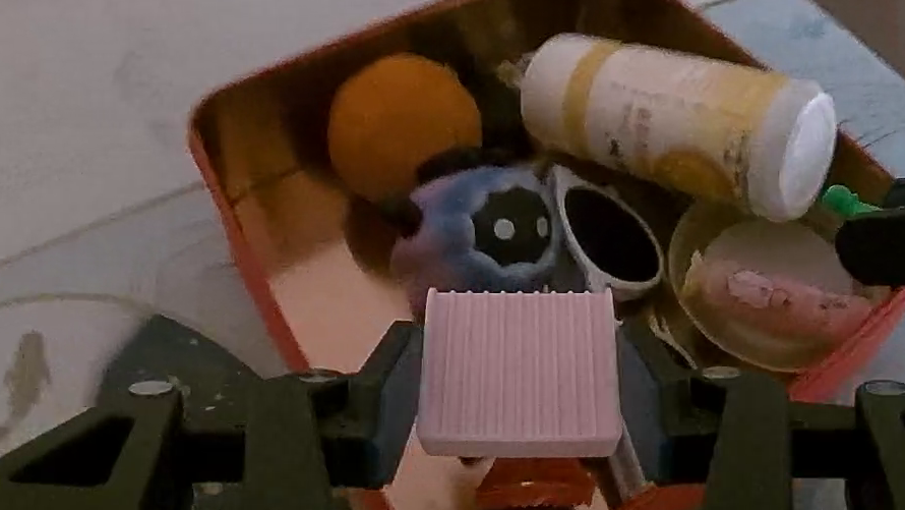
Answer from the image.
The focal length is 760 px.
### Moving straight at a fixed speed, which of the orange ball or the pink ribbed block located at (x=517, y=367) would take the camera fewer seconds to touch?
the pink ribbed block

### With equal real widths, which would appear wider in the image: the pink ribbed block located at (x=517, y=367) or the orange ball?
the pink ribbed block

